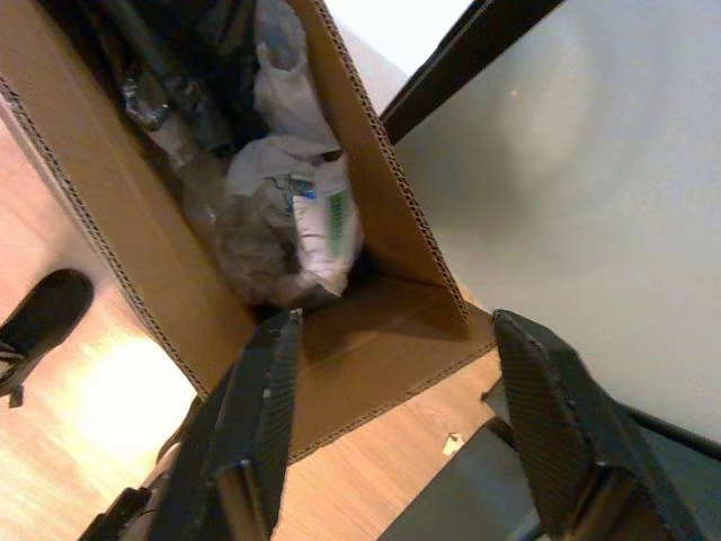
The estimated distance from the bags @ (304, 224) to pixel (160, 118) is 5.5 inches.
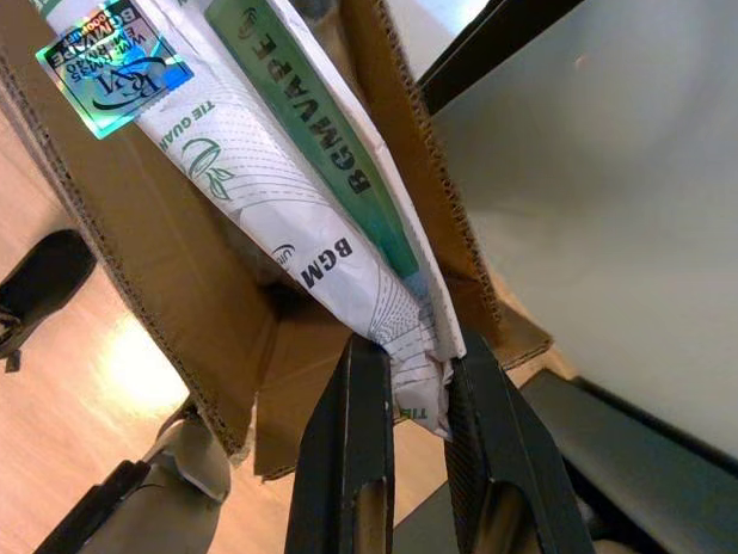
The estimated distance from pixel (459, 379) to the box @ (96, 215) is 6.7 inches.
